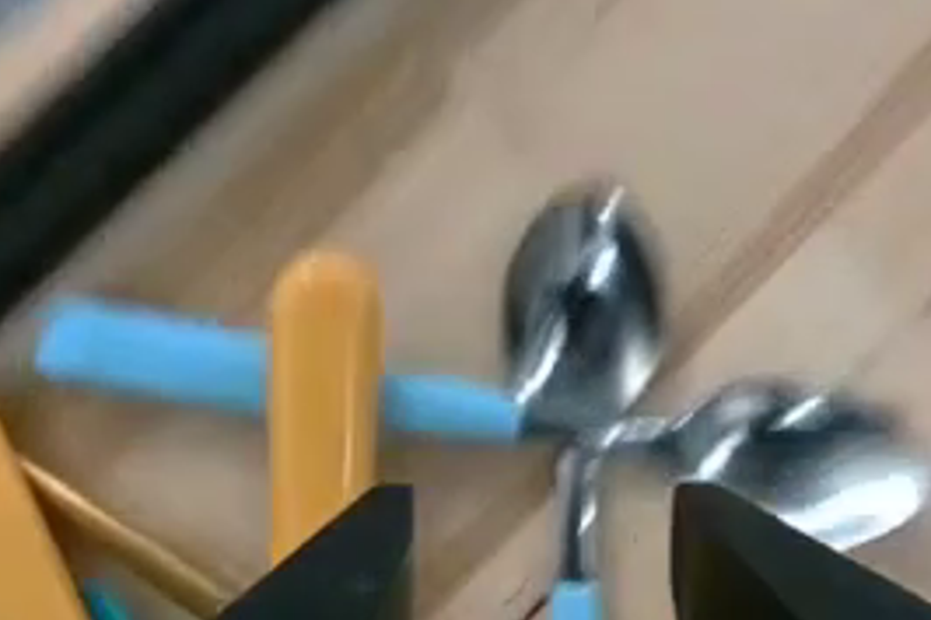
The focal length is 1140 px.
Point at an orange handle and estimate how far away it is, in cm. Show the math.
Pixel: (327, 334)
Edges: (267, 405), (376, 408)
Apparent size = √((376 - 267)² + (408 - 405)²) = 109 px
Real size ≈ 1.8 cm
Depth = focal length · real size / apparent size = 1140 · 1.8 / 109 = 18.8 cm
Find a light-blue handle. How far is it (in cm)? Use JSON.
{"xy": [117, 348], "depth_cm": 19.9}
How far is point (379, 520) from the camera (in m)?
0.096
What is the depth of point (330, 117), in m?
0.216
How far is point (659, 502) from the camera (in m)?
0.200
